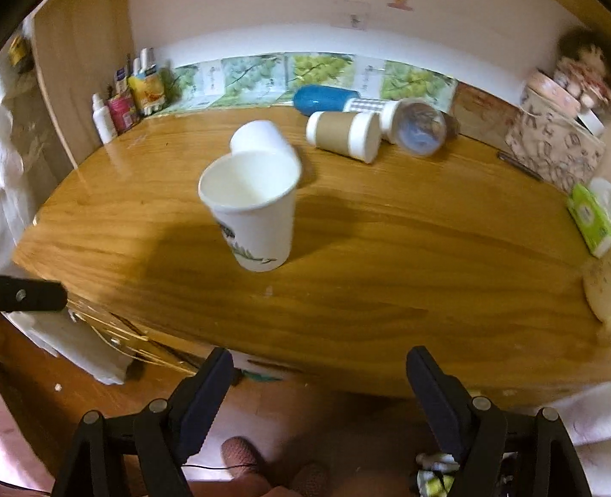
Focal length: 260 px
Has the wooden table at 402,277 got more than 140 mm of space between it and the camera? Yes
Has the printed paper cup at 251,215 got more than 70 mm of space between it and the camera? Yes
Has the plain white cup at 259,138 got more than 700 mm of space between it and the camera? No
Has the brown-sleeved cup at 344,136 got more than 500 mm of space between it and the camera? No
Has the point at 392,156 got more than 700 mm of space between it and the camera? No
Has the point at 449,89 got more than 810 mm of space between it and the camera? No
